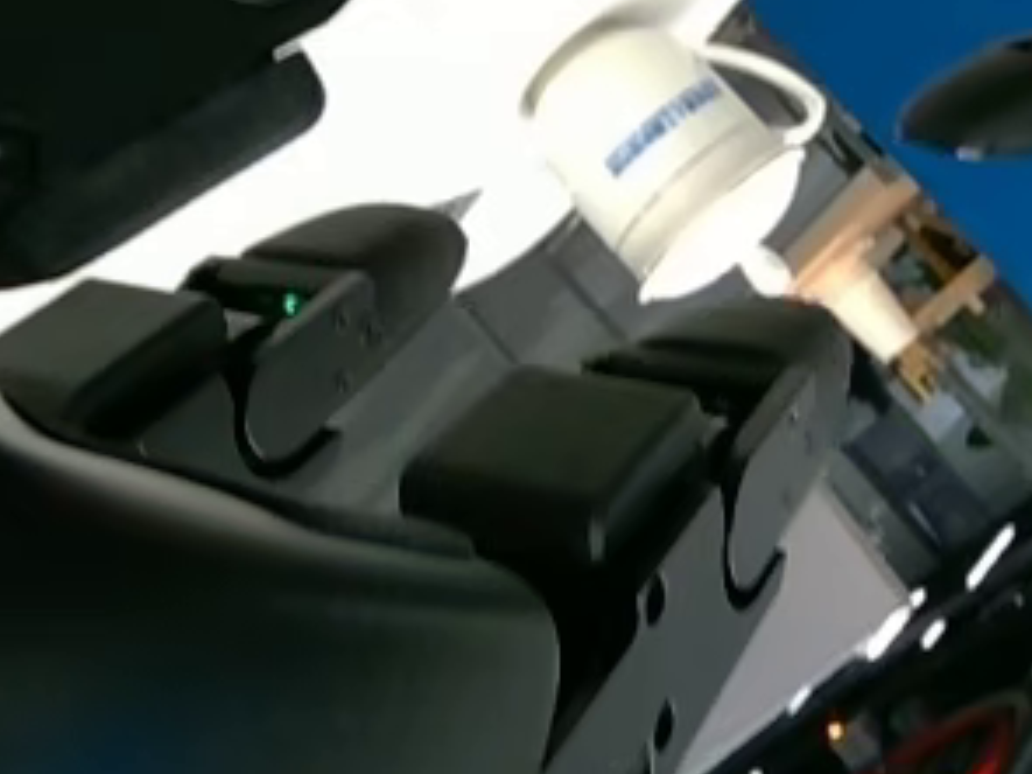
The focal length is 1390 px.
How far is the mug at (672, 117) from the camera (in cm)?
57.6
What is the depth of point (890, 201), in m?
1.210
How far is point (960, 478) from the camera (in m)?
5.542
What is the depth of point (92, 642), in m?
0.061
